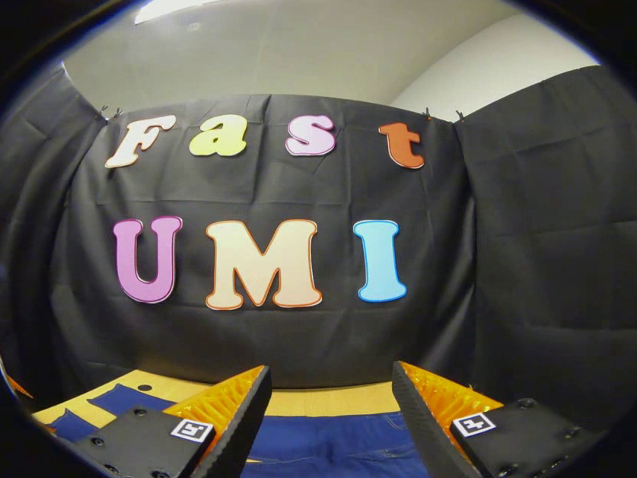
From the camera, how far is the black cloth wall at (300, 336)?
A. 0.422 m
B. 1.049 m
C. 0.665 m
C
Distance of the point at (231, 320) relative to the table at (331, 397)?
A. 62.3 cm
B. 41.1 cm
B
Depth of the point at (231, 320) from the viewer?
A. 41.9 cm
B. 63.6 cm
B
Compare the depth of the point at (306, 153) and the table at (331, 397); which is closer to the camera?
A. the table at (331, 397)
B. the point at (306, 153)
A
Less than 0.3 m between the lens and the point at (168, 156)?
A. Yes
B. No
B
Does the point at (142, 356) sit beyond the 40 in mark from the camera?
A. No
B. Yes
A
